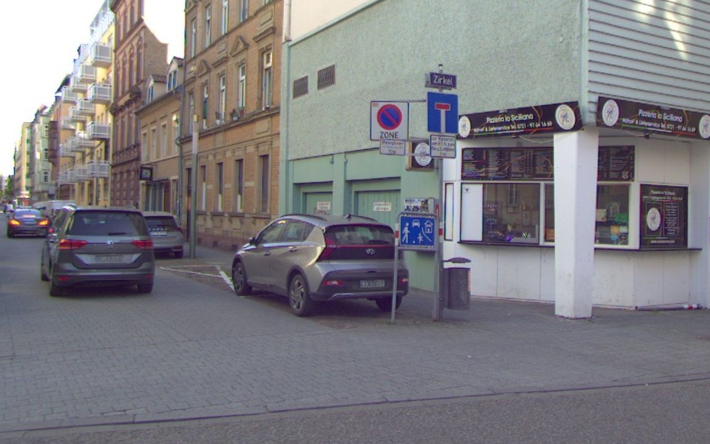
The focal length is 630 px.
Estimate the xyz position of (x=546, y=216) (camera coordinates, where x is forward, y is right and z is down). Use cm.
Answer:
(1151, 351, -10)

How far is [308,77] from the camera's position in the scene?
17.4 m

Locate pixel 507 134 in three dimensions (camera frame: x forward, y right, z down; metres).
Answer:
(11.52, 2.81, -1.54)

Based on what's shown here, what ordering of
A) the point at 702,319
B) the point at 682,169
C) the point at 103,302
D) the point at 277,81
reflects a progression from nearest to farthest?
the point at 702,319 → the point at 103,302 → the point at 682,169 → the point at 277,81

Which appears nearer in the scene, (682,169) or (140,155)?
(682,169)

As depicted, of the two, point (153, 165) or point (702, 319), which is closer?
point (702, 319)

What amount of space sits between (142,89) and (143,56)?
1937mm

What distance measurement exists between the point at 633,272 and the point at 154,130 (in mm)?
28431

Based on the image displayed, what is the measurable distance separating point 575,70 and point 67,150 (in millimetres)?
64382

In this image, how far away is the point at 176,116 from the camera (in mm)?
30025

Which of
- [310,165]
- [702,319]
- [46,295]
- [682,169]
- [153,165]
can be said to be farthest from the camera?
[153,165]

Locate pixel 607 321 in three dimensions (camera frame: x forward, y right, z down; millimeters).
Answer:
(9418, 3758, 1422)

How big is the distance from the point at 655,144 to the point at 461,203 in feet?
11.8

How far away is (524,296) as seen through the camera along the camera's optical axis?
38.2 feet

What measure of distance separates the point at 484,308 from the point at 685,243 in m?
4.26

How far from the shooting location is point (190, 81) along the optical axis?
2798 centimetres

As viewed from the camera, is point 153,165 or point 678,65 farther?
point 153,165

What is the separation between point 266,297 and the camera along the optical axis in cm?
1110

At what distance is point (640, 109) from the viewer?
32.7 ft

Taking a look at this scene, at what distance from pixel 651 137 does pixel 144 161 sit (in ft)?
99.3

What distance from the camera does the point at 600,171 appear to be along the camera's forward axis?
11.1 metres

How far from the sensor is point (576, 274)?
9.81m

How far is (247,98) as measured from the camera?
21.7 meters
